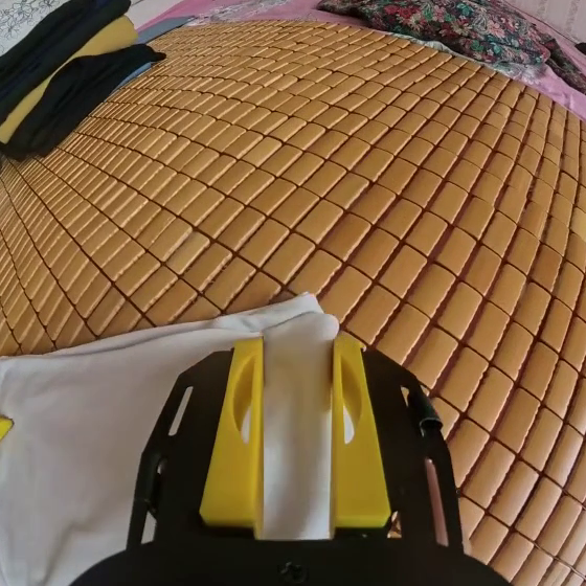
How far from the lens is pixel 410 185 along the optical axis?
23.7cm

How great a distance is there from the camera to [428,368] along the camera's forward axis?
0.559 ft

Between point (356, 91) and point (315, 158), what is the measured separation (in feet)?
0.465

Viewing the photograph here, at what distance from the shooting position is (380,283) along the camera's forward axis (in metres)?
0.201

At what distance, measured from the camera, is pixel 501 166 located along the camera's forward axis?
0.238m

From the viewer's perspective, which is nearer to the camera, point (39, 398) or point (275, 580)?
point (275, 580)

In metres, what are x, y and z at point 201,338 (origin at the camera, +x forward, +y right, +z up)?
(0.186, -0.060, -0.029)

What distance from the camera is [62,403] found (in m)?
0.177

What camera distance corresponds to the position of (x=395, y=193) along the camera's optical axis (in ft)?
0.774

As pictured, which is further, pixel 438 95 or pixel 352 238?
pixel 438 95

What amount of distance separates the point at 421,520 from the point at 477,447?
134mm

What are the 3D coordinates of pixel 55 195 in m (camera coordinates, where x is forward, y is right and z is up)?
(0.319, -0.319, 0.147)

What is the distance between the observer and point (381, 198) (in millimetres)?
234

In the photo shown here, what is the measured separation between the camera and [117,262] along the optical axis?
238mm

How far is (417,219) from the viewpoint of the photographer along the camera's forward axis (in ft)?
0.730

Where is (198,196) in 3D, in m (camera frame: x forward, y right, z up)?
(0.261, -0.087, 0.091)

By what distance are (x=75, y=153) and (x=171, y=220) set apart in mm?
302

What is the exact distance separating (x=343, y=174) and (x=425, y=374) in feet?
0.588

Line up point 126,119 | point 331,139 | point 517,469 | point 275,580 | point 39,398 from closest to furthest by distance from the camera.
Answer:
point 275,580 < point 517,469 < point 39,398 < point 331,139 < point 126,119

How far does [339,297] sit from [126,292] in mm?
171

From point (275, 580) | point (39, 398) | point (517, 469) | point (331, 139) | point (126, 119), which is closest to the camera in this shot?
point (275, 580)

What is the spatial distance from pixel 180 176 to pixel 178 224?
0.219ft

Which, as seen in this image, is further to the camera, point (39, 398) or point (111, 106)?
point (111, 106)
